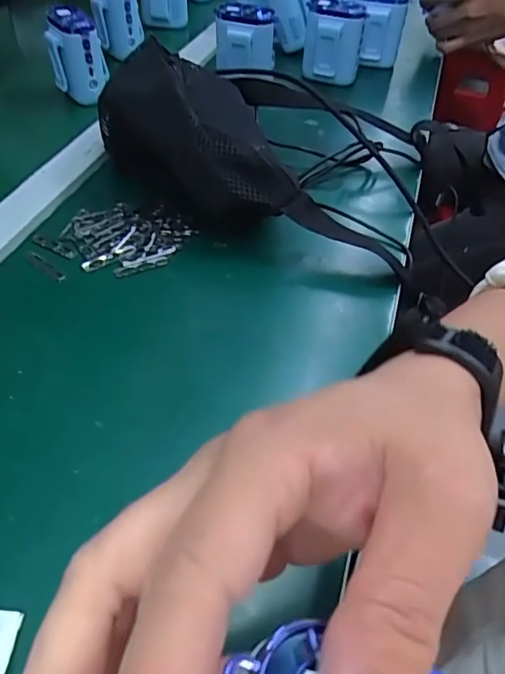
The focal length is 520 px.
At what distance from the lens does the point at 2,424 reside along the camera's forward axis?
302mm

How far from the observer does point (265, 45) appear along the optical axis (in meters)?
0.596

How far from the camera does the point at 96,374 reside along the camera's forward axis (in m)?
0.331

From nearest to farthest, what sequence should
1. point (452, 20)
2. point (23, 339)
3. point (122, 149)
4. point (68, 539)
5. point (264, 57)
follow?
point (68, 539) → point (23, 339) → point (122, 149) → point (264, 57) → point (452, 20)

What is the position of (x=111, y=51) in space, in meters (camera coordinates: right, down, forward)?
(-0.186, -0.377, 0.689)

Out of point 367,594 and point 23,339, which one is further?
point 23,339

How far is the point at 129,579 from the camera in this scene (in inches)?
5.07

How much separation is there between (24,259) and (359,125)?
0.333 meters

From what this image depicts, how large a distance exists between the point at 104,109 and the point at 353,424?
1.389 feet

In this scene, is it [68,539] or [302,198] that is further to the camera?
[302,198]

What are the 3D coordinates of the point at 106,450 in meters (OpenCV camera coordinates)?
(-0.082, 0.064, 0.293)

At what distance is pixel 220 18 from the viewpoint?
59.5 centimetres

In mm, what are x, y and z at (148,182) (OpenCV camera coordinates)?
(-90, -134, 450)

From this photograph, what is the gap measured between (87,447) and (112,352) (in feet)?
0.238

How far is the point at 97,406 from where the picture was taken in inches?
12.33

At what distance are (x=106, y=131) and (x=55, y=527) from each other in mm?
356

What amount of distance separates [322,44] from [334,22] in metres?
0.029

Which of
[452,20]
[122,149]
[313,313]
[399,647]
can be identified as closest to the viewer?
[399,647]

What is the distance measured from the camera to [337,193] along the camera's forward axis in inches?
19.55

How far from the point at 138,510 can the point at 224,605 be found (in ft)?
0.153

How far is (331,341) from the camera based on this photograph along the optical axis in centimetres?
35.9

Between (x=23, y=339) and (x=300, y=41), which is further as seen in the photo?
(x=300, y=41)

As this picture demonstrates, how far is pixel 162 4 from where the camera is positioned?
2.533ft
